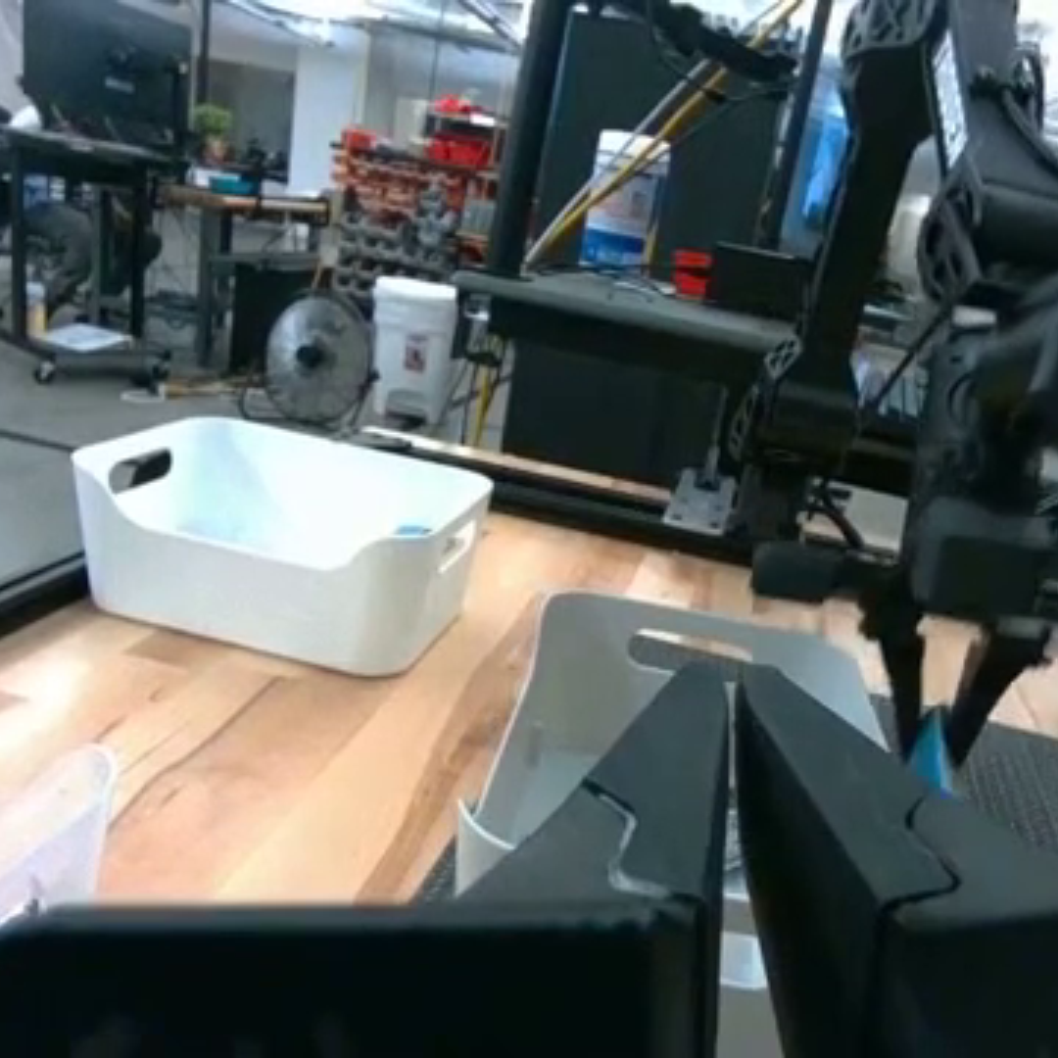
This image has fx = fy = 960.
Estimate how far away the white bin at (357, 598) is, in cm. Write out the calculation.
Real size ≈ 25.0 cm
Edges: (77, 494), (466, 586)
Size in the image = √((466 − 77)² + (586 − 494)²) = 400 px
Distance = focal length × real size / size in the image = 960 × 25.0 / 400 = 60.0 cm
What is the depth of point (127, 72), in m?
3.654
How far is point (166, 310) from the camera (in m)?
4.219
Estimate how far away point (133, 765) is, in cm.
47.2
